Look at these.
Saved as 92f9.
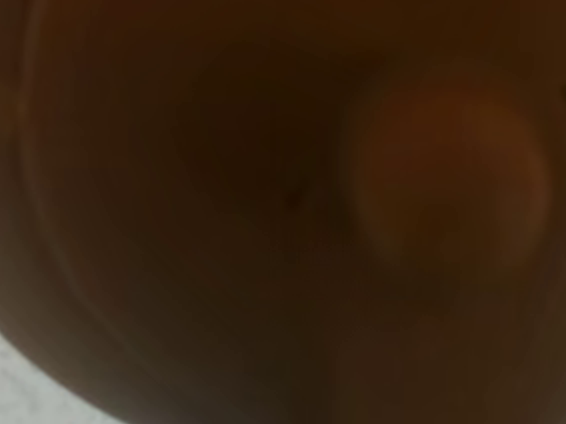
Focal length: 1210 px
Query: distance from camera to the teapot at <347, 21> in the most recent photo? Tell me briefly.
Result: Looks like 0.088 m.
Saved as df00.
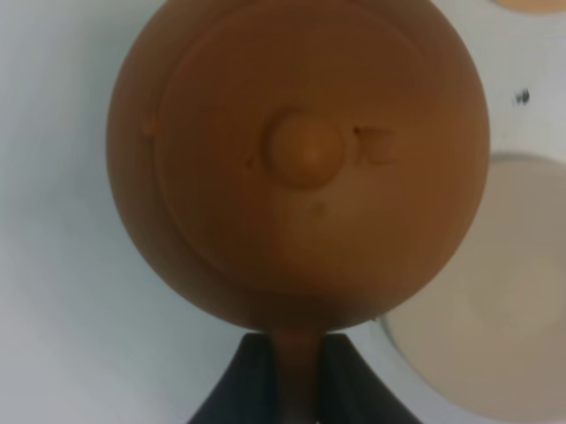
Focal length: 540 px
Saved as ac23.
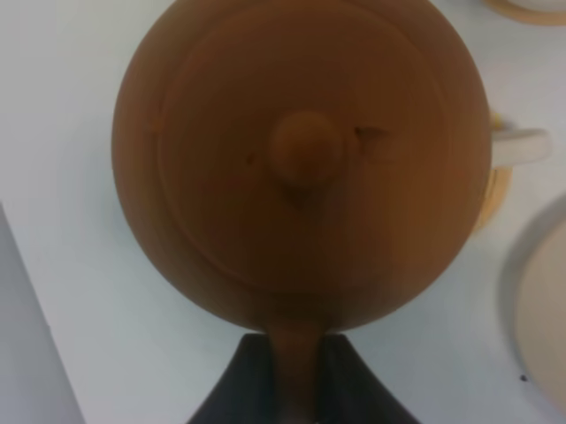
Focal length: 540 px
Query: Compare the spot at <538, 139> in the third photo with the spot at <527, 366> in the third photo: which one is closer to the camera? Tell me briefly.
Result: The spot at <538, 139> in the third photo.
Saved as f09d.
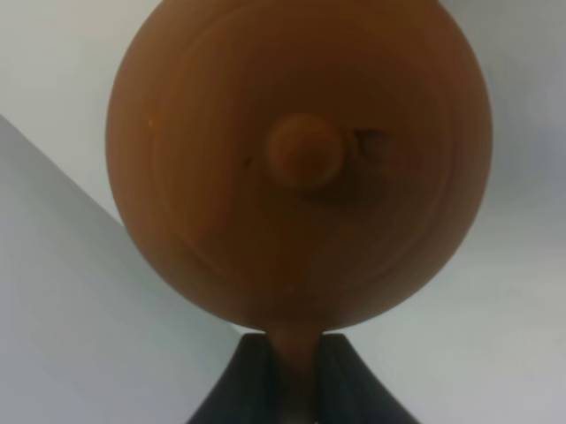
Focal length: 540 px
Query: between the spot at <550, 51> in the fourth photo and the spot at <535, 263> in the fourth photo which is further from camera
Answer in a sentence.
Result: The spot at <535, 263> in the fourth photo sits farther back.
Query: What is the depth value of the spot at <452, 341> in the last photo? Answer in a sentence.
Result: The depth is 0.270 m.
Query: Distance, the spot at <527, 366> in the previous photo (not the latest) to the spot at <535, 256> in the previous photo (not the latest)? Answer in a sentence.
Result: I get 0.046 m.
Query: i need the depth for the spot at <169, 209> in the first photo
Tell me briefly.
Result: 0.094 m or so.
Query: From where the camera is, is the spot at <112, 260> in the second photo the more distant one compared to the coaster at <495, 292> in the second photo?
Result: yep
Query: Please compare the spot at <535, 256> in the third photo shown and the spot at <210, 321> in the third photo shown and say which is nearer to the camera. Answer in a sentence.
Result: It looks like the spot at <535, 256> in the third photo shown is nearer.
